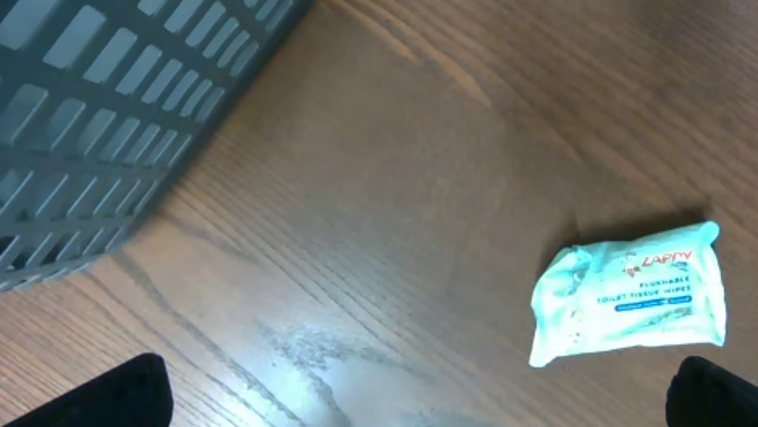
1. narrower than 94 mm, the pale teal plastic packet at column 626, row 293? Reply YES or NO.
YES
